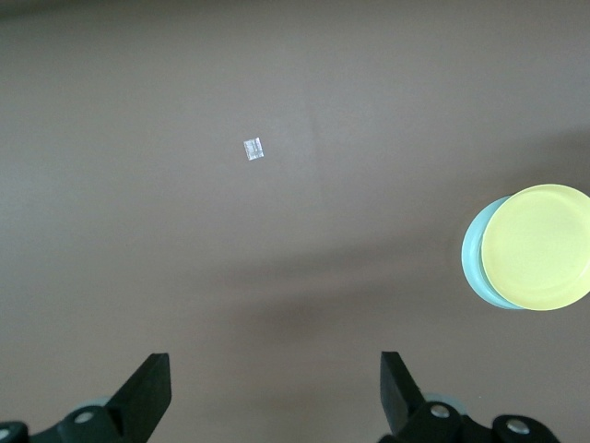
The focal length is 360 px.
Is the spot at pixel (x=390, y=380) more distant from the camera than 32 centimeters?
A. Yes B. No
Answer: B
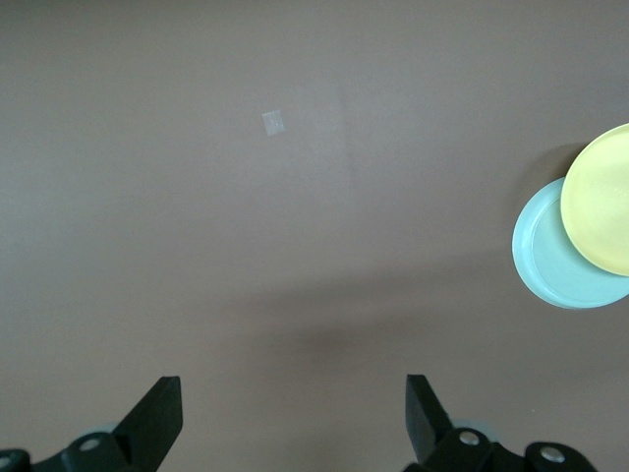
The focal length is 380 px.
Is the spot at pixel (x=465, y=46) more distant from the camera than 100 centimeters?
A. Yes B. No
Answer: B
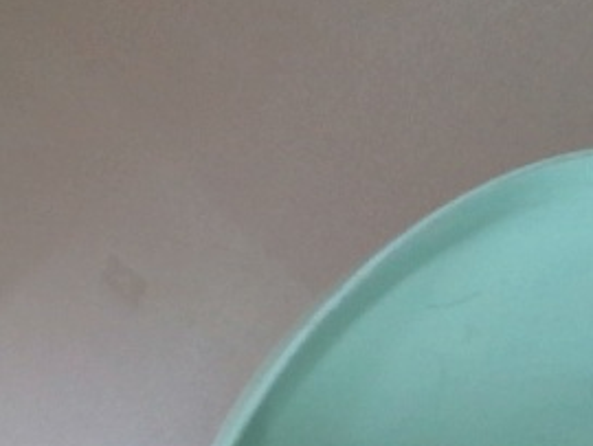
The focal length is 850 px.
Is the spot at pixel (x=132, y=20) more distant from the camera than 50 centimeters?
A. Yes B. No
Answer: B
